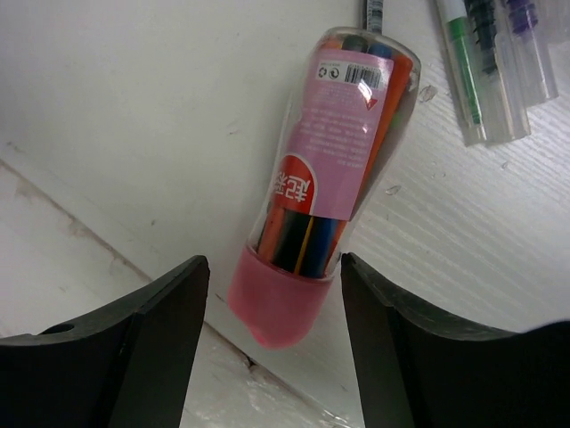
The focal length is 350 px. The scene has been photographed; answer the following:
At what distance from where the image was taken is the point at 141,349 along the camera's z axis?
8.1cm

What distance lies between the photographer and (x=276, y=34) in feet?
0.566

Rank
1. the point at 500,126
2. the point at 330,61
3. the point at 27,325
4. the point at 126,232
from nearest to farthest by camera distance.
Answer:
1. the point at 330,61
2. the point at 500,126
3. the point at 126,232
4. the point at 27,325

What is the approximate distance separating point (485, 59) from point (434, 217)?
0.071 m

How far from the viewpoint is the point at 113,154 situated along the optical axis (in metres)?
0.198

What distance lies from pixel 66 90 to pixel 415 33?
7.52 inches

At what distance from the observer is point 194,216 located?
0.191 meters

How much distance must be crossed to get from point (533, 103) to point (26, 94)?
0.883 feet

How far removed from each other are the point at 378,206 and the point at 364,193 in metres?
0.032

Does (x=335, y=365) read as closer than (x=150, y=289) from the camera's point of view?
No

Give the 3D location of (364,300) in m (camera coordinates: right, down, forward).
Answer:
(0.023, 0.025, 0.103)

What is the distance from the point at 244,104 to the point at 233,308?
0.100 metres

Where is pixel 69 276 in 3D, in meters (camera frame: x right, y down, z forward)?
(-0.132, 0.037, 0.211)

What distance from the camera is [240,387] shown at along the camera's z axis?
0.193 meters

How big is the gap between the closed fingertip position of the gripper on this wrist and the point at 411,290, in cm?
7.0

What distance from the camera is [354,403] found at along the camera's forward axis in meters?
0.181

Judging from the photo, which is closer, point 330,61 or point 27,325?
point 330,61

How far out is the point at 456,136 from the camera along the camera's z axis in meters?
0.159

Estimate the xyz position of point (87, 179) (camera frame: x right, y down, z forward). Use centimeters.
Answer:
(-11.6, -2.1, 20.3)

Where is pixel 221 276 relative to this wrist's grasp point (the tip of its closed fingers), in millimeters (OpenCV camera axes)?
(-30, 13, 41)

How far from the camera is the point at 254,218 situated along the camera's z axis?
18.3 cm

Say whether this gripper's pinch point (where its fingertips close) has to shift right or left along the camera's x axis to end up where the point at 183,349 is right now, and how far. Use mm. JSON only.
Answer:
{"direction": "left", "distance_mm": 28}

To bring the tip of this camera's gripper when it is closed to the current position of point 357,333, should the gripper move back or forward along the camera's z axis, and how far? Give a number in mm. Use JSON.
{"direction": "back", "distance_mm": 34}

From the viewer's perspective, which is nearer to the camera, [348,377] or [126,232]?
[348,377]

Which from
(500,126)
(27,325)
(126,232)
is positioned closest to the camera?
(500,126)

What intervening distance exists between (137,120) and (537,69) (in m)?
0.195

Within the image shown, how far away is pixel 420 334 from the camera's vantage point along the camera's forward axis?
2.58 inches
